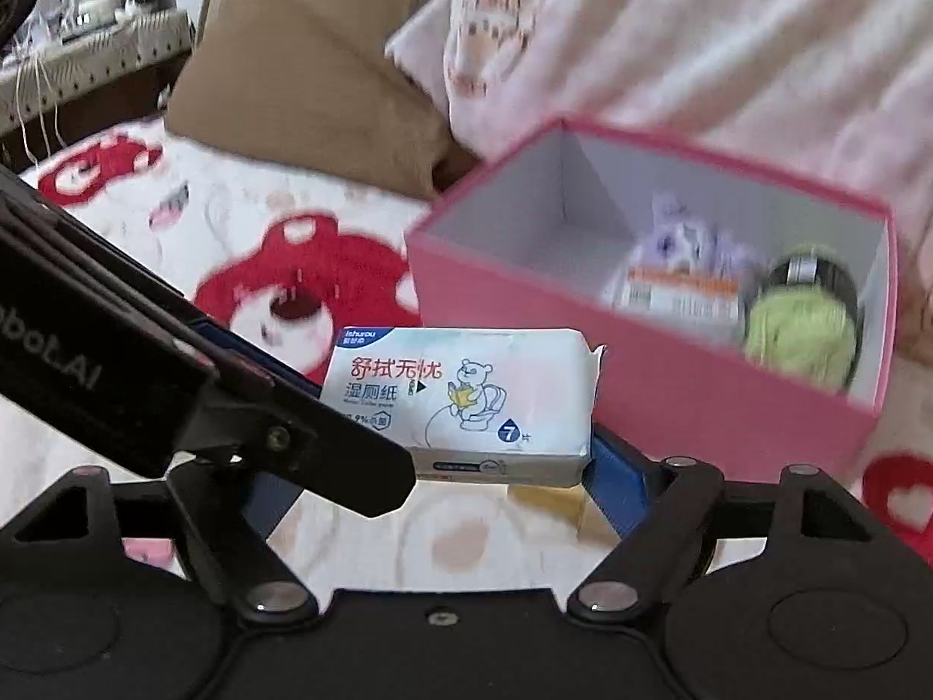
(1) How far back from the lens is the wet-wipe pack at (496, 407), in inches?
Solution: 5.4
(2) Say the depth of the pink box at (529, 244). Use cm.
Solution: 46.8
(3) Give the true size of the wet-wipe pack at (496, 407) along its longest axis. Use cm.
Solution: 6.9
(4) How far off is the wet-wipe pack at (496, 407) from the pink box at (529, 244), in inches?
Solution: 13.6
